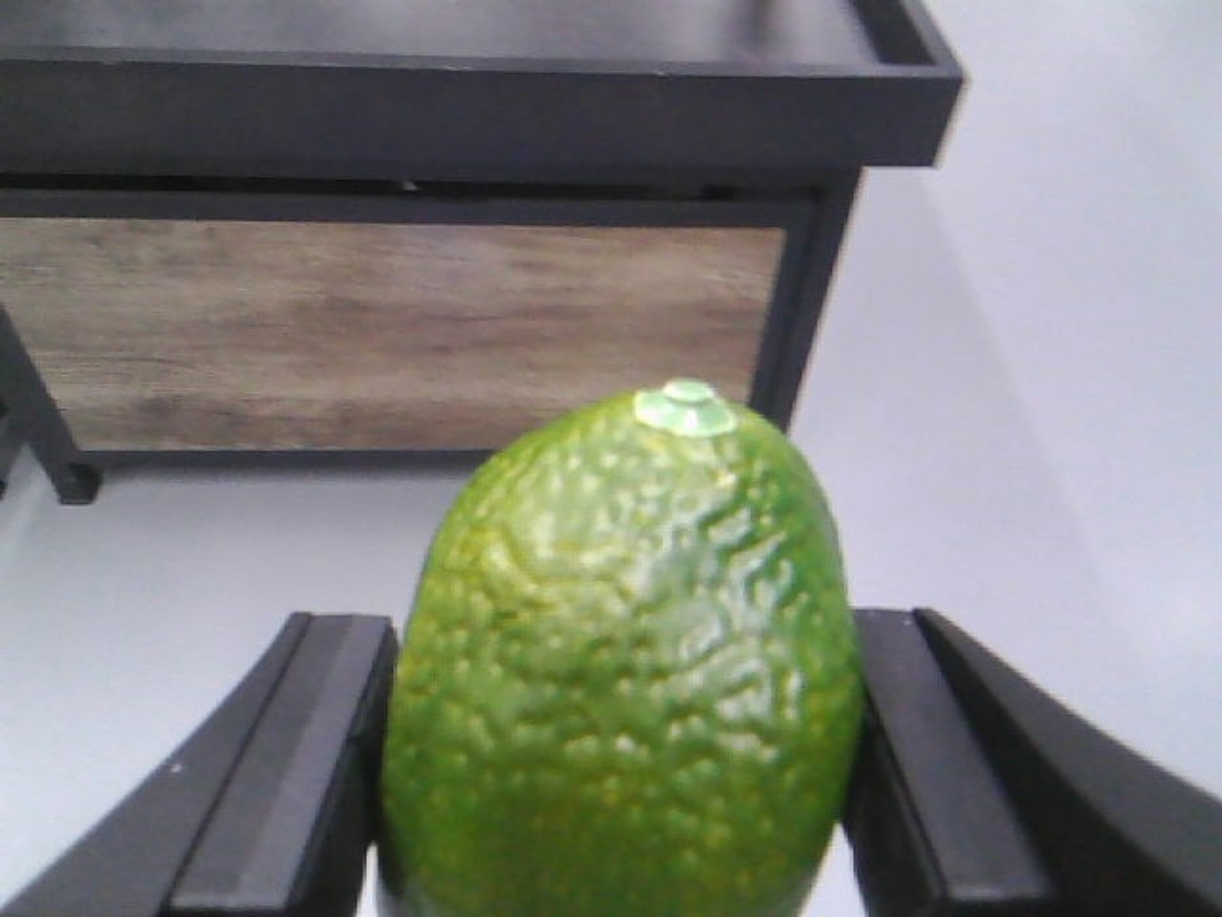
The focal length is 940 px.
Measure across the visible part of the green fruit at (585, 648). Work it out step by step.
Actual size ≈ 5.3 cm
Endpoints: (405, 648), (856, 648)
Size in pixels = 856 - 405 = 451 px
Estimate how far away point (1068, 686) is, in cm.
127.1
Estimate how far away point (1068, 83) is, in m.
2.53
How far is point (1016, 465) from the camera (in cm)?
155.2
